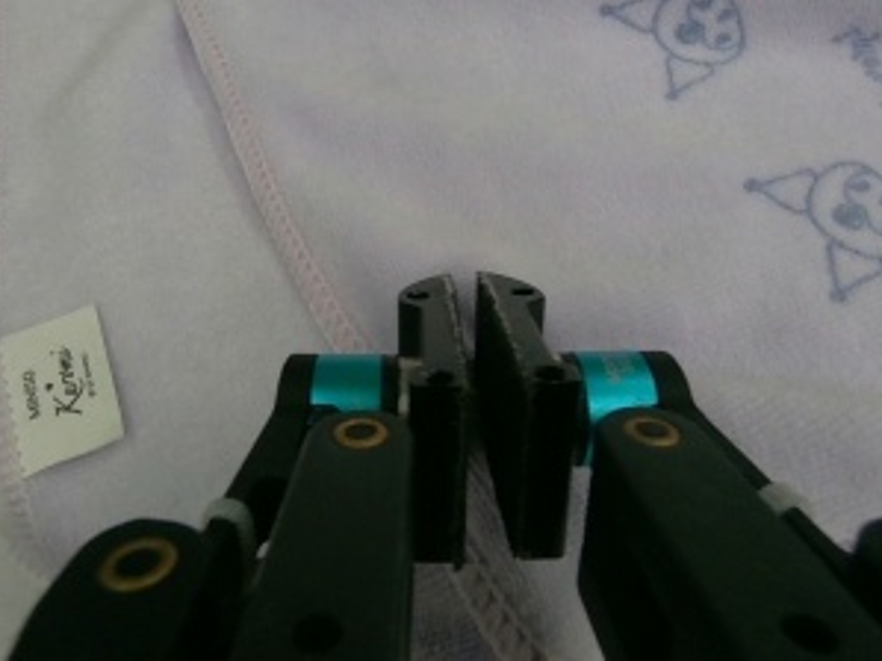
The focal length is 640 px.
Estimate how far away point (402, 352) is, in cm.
9.7
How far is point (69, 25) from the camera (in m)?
0.168
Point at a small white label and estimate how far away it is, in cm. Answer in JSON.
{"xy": [57, 388], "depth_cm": 12.0}
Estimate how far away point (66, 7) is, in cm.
17.1
